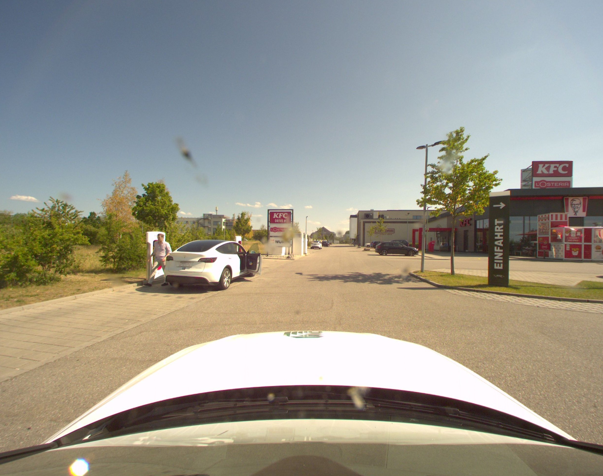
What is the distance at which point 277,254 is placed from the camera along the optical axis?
23463 millimetres

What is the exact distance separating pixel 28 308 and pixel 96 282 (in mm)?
2802

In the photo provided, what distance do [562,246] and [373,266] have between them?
16195 mm

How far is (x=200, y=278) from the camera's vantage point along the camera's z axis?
6957 mm

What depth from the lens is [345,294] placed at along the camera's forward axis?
22.5 feet

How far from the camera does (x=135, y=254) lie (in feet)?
32.7

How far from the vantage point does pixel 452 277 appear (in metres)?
9.56

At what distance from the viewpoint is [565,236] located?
1831cm

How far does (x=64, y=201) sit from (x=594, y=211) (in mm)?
54787

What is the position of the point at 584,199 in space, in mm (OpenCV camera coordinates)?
(27831, -3708, 23651)

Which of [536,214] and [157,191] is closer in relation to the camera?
[157,191]

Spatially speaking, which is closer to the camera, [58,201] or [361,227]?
[58,201]

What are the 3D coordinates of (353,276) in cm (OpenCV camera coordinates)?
(226, 164, 1035)

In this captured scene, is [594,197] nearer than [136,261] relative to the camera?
No

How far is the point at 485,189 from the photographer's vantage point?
8.86 meters

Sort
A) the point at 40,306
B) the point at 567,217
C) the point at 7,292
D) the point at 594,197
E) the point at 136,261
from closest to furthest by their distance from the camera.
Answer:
the point at 40,306
the point at 7,292
the point at 136,261
the point at 567,217
the point at 594,197

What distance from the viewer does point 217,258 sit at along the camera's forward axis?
24.3ft

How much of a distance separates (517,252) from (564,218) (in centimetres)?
694

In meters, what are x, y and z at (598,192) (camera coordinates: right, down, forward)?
(27.65, -4.19, 22.34)

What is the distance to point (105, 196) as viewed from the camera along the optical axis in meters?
23.5

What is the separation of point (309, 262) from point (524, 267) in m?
13.3

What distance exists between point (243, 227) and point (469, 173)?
3159cm

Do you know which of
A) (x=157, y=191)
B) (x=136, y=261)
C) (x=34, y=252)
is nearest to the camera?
(x=34, y=252)
